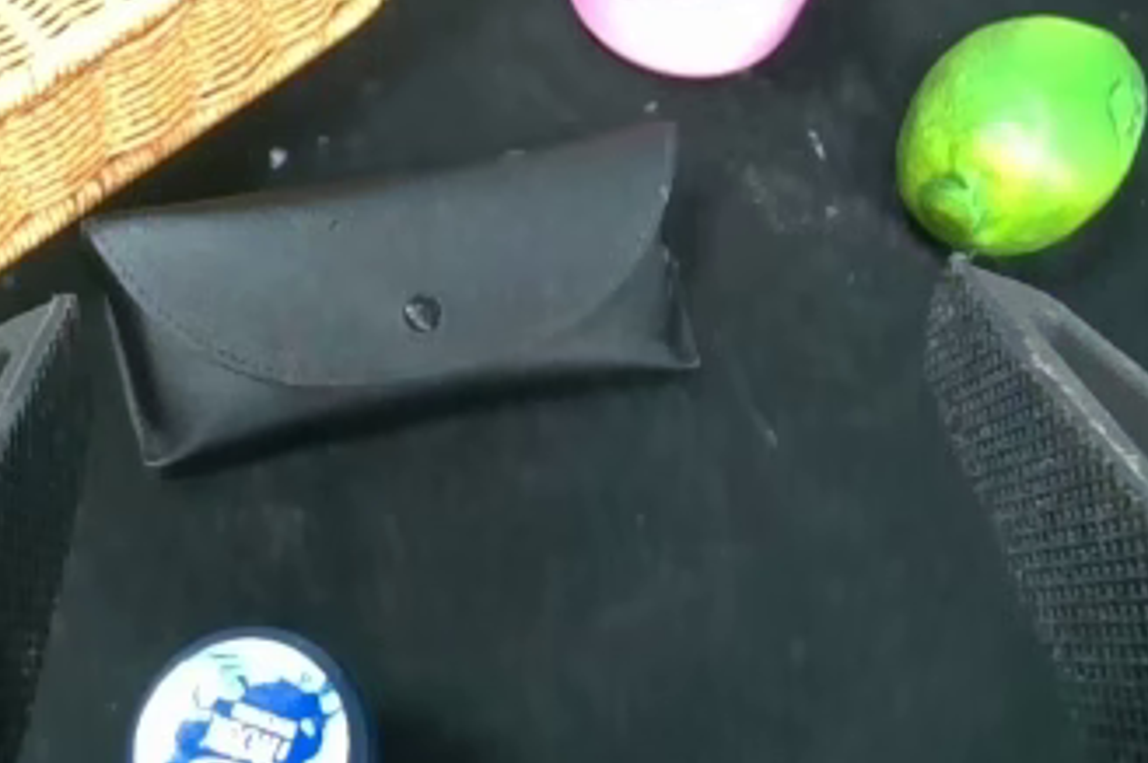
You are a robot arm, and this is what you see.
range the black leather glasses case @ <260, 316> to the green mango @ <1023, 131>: 219 mm.
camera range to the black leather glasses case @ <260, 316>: 308 mm.
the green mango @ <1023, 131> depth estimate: 316 mm.
